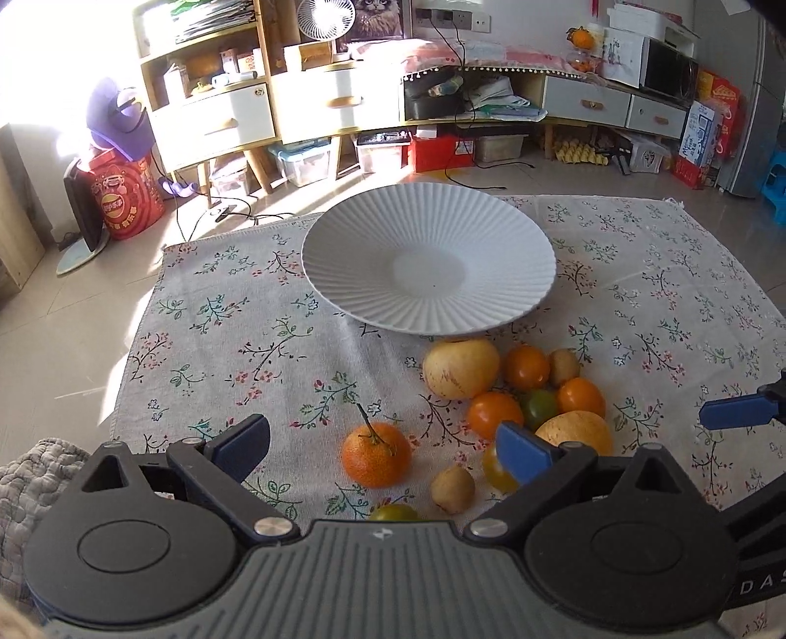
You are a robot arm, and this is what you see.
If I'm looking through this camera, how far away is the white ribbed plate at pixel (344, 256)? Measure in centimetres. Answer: Maybe 30.8 cm.
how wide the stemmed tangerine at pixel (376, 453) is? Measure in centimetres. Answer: Around 3.9 cm across.
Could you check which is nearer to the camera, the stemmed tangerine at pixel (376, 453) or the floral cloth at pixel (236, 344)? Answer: It looks like the stemmed tangerine is nearer.
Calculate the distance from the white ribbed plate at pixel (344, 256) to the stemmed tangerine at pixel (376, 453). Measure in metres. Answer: 0.181 m or so.
